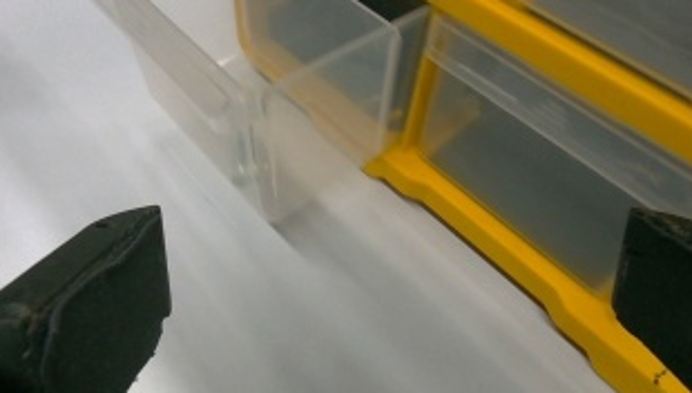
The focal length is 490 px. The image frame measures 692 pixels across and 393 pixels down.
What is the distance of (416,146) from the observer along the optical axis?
0.247m

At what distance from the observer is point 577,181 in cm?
18.1

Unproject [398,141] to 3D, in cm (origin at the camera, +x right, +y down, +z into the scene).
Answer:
(2.7, -2.8, 24.9)

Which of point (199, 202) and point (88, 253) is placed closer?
point (88, 253)

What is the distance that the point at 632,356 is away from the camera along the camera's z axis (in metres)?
0.191

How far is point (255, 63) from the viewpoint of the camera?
30.4cm

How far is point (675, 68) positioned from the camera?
13.9 centimetres

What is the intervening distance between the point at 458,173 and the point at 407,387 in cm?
10.0

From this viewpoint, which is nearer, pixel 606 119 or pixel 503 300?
pixel 606 119

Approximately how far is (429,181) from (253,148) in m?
0.098

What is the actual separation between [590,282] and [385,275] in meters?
0.091

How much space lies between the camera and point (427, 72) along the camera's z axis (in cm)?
20.8

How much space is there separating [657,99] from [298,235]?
0.539ft

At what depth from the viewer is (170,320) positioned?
0.216 meters

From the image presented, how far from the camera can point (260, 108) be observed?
160mm

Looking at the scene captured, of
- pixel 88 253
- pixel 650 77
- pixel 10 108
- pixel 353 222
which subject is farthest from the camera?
pixel 10 108

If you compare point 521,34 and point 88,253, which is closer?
point 88,253

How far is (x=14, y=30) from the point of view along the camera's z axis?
33.3 centimetres

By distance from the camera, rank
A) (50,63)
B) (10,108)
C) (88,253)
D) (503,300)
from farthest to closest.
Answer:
(50,63), (10,108), (503,300), (88,253)

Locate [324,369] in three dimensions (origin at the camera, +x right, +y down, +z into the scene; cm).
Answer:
(-0.9, 7.4, 20.7)

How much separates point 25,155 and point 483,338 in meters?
0.259

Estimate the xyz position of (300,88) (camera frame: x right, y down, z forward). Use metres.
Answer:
(-0.016, -0.037, 0.167)

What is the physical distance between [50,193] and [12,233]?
2.7 centimetres
